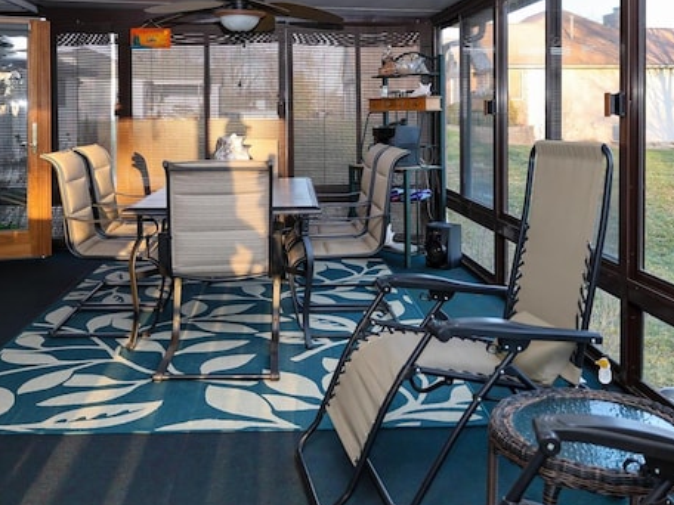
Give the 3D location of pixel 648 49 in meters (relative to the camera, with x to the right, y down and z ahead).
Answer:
(1.40, -0.92, 3.93)

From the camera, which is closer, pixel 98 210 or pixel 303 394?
pixel 303 394

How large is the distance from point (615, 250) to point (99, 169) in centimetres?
362

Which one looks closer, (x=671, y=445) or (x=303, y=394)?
(x=671, y=445)

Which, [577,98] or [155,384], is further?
[577,98]

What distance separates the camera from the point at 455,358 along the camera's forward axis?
2.98 meters

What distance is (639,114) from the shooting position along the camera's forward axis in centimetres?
399

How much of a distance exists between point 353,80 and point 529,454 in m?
7.34

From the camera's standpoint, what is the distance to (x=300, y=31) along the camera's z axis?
8.81 metres

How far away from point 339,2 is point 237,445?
5.38 metres

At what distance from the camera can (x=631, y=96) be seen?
13.2 ft

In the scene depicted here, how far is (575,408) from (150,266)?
520 centimetres

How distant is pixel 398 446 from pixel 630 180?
174cm

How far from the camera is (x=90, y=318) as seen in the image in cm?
552

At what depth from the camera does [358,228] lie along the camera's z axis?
6.57m

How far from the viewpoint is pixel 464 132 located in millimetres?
7663

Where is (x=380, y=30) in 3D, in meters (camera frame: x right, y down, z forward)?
(0.44, -2.27, 8.87)

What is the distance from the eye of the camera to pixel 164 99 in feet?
28.6

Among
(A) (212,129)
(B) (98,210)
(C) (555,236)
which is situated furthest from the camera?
(A) (212,129)

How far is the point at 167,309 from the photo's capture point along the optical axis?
5.83 metres

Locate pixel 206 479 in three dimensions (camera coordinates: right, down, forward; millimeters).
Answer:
(-459, 795, 2999)

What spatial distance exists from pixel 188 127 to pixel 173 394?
5.26 meters

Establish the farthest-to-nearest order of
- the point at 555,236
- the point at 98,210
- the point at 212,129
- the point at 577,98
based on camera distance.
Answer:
the point at 212,129 > the point at 98,210 > the point at 577,98 > the point at 555,236
